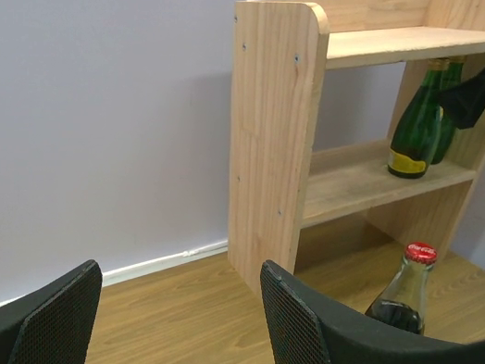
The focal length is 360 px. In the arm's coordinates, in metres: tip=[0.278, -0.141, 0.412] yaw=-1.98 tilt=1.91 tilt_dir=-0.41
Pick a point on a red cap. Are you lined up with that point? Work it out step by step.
Red cap: at (418, 252)
Going straight down, the gripper lands: below the picture
Error right in the picture: about 0.213 m
Error up in the picture: about 0.158 m
Picture right, in the arm's axes = (cos(yaw), sin(yaw)) = (cos(-1.98), sin(-1.98)) = (-0.398, -0.917)
Picture up, in the arm's axes = (-sin(yaw), cos(yaw)) = (0.917, -0.398)
Move = error right * picture right + error up * picture up = 0.213 * (-0.398, -0.917) + 0.158 * (0.917, -0.398) = (0.060, -0.258) m
Target = tip + move = (0.278, -0.141) + (0.060, -0.258) = (0.338, -0.399) m
Length of the move = sqrt(0.060^2 + (-0.258)^2) = 0.265 m
Lined up (within 0.02 m)? 0.265 >= 0.02, so no
